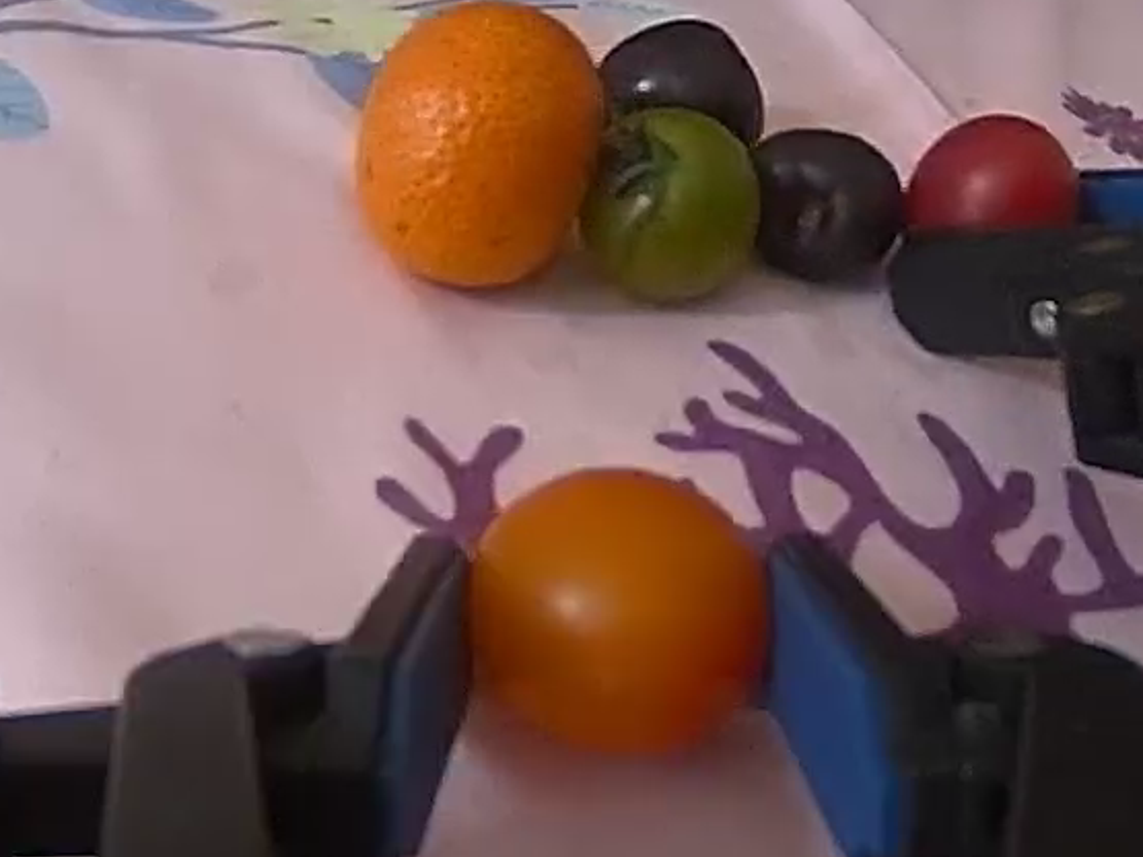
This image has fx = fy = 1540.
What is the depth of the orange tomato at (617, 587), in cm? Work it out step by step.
True size ~ 2.9 cm
Edge pixels: (617, 468), (617, 757)
Size in the image = 757 - 468 = 289 px
Distance from the camera = focal length * true size / size in the image = 1540 * 2.9 / 289 = 15.5 cm
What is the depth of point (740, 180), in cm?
22.6
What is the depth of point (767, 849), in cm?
15.3
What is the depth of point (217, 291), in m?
0.213
